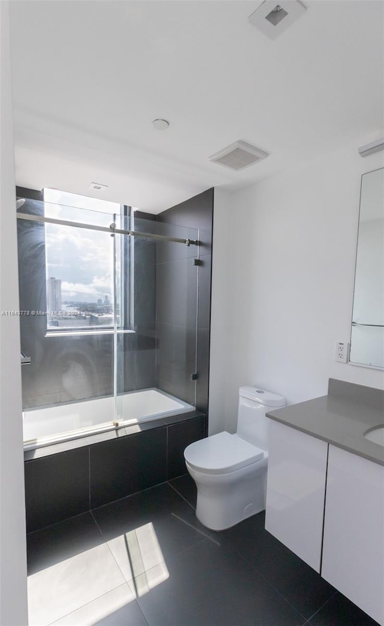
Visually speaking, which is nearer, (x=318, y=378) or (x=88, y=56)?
(x=88, y=56)

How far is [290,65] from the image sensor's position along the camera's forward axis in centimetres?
120

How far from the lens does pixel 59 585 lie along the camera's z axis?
4.86 feet

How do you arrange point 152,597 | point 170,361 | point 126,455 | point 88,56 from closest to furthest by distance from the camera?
1. point 88,56
2. point 152,597
3. point 126,455
4. point 170,361

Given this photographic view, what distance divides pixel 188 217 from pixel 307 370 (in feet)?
5.64

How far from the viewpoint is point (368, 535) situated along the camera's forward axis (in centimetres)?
110

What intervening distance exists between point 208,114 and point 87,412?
2.18 metres

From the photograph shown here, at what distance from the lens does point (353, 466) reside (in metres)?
1.16

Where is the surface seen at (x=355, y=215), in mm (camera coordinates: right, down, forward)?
(957, -567, 1737)

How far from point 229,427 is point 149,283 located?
1505 millimetres

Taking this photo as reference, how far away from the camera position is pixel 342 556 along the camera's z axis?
3.90ft

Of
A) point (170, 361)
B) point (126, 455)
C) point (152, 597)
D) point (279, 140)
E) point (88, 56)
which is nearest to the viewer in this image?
point (88, 56)

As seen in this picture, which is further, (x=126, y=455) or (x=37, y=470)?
(x=126, y=455)

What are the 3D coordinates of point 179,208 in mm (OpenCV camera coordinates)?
(-122, -1035, 2934)

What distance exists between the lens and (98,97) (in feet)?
4.61

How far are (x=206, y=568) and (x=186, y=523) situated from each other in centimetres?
34

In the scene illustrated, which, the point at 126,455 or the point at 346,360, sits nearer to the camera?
the point at 346,360

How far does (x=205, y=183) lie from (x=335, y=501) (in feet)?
7.35

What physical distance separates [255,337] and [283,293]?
447 mm

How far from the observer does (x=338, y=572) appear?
1.20 metres

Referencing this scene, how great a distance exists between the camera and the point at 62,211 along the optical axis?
7.00 feet

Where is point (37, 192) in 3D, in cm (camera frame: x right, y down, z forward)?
(-135, -105, 259)

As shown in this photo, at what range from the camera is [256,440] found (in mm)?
2113
